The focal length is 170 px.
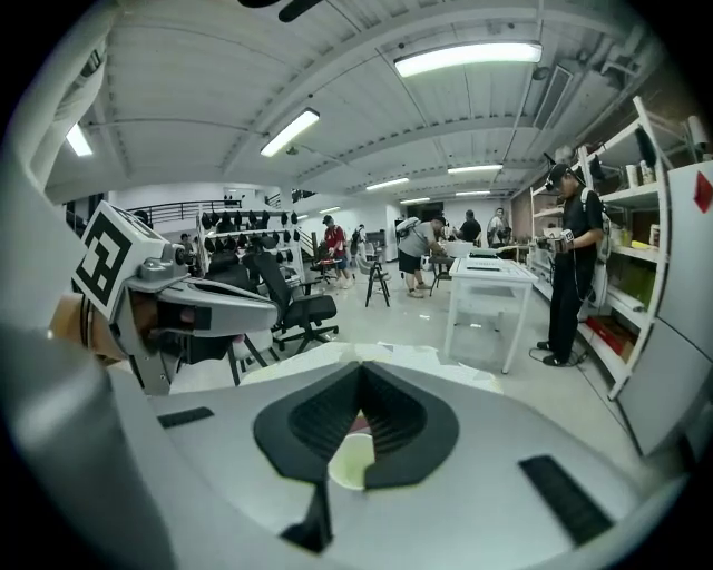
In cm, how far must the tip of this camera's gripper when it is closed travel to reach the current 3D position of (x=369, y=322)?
207.6

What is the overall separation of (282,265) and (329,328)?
7.673ft

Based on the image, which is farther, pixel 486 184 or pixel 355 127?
pixel 486 184

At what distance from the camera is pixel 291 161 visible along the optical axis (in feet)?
9.981

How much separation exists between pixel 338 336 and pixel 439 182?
5.299m

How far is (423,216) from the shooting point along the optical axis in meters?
5.280

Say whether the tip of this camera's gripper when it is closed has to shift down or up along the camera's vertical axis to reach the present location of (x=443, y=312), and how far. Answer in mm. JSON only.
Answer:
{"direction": "down", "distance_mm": 389}

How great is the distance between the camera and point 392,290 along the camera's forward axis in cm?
324.6

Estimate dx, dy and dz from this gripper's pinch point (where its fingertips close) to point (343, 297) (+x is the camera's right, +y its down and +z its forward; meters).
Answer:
(-0.346, 0.262, 2.956)

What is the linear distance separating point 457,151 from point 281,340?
15.423 ft

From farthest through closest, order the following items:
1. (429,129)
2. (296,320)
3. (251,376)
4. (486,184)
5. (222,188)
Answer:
(222,188) > (486,184) > (429,129) > (296,320) > (251,376)

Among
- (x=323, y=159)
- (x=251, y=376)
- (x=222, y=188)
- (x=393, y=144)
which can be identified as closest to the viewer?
(x=251, y=376)

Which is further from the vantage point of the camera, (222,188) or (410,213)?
(222,188)

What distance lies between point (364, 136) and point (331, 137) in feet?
1.930

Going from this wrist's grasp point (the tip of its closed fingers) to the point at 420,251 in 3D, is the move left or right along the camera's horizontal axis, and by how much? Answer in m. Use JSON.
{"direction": "right", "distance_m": 0.968}

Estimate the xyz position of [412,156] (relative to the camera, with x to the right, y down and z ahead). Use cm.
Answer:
(113.5, -283.6, 322.9)

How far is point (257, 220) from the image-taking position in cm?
292.6

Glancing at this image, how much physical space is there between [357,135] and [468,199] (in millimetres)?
4237

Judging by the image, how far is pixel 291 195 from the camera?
3.956m

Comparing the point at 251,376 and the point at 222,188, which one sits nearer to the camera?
the point at 251,376

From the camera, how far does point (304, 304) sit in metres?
1.308

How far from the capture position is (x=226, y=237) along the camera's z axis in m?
2.429

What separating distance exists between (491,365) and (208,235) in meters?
4.071

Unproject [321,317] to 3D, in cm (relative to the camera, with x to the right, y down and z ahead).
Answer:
(-36.5, 32.8, 143.7)

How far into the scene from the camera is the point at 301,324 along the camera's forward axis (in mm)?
1384

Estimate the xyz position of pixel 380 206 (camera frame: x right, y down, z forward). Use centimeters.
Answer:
(53.7, -227.0, 486.1)

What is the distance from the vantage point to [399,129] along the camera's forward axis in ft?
7.341
